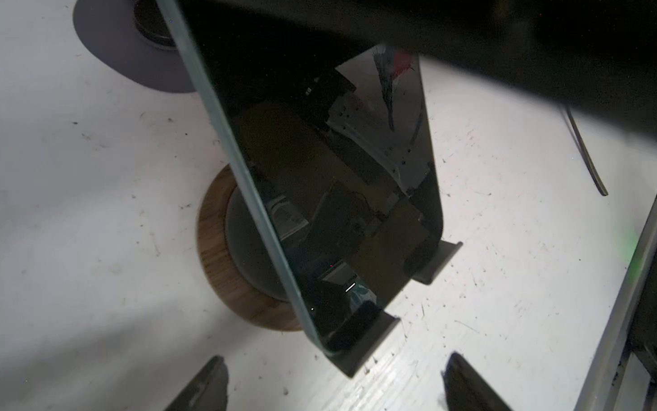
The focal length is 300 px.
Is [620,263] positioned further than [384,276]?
Yes

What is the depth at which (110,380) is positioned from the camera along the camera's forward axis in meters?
0.12

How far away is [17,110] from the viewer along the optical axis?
136 millimetres

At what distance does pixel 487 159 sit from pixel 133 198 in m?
0.26

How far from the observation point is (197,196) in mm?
154

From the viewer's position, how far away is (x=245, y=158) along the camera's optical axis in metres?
0.07

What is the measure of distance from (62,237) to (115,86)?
0.247 ft

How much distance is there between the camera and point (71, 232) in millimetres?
130

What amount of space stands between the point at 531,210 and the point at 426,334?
155mm

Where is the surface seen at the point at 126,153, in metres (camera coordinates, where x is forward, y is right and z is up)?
(0.148, -0.097, 0.024)

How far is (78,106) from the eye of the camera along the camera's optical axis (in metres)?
0.15

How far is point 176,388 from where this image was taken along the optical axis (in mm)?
126

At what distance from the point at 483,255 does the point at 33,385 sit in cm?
24.2

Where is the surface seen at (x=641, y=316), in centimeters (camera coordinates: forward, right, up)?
(25.2, 26.4, -8.7)

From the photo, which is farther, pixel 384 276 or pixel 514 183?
pixel 514 183

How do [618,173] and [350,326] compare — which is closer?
[350,326]

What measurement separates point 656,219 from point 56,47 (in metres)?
0.55

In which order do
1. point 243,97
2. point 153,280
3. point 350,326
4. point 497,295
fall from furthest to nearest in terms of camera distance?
point 497,295 > point 153,280 > point 350,326 > point 243,97

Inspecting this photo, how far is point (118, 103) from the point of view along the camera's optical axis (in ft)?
0.51

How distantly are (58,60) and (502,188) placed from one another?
0.989 ft

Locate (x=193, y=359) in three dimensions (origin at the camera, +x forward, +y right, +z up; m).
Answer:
(0.131, -0.057, -0.060)

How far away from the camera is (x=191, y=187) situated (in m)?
0.15

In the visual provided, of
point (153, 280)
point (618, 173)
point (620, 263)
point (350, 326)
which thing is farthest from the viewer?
point (618, 173)
